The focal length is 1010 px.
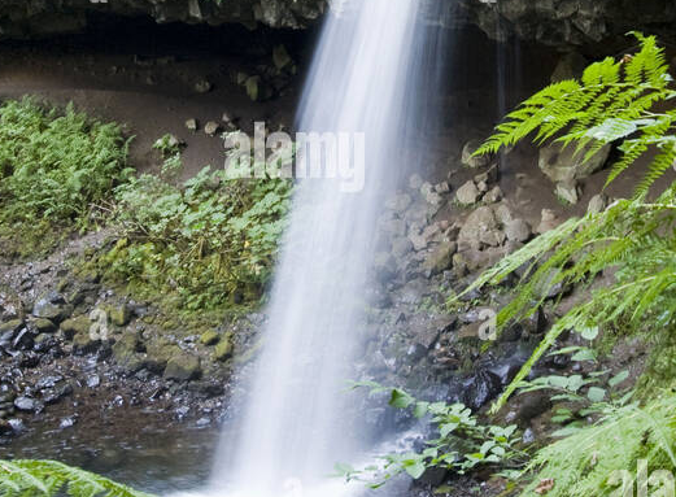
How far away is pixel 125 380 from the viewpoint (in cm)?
830

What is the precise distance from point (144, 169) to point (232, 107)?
4.06 ft

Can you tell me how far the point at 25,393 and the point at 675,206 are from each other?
23.0 ft

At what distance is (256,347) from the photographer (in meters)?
8.48

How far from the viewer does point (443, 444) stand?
6.62 metres

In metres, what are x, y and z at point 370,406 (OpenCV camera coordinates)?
(0.23, 1.18, 7.64)

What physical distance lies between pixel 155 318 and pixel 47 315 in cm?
99

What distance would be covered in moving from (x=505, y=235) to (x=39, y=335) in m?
4.12

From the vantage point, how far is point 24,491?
5.13 feet

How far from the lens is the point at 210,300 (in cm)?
902

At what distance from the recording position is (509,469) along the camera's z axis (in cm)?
618

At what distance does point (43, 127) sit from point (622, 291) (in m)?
10.4

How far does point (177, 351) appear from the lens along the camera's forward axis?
8533 mm

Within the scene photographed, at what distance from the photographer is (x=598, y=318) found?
177 centimetres

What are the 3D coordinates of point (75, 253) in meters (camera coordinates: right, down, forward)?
(-2.56, 0.05, 9.79)

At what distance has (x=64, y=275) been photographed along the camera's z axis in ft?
31.3

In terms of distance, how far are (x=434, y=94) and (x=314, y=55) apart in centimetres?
159

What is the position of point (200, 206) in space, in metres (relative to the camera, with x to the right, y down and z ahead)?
(-1.37, -0.41, 9.96)
